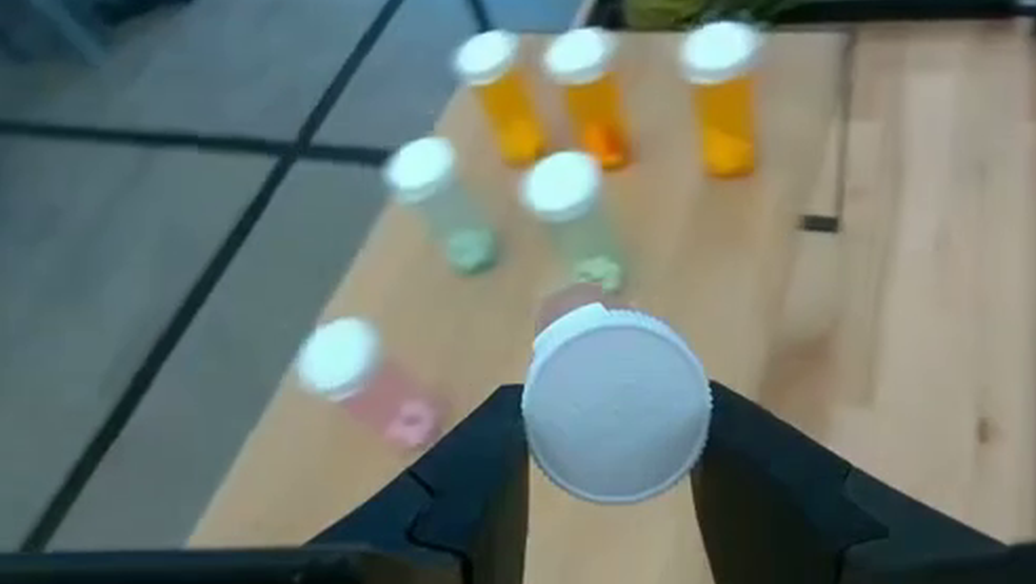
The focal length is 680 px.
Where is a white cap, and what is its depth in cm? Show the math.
Position in the image: (615, 397)
Edge pixels: (596, 499), (637, 312)
Size in pixels = sqrt((637 - 596)**2 + (499 - 312)**2) = 191 px
Actual size ~ 2.6 cm
Distance from the camera = focal length * actual size / size in pixels = 680 * 2.6 / 191 = 9.3 cm
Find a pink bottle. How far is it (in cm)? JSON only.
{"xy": [350, 374], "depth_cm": 21.5}
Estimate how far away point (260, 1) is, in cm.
268.6
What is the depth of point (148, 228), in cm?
207.8
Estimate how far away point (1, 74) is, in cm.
301.0
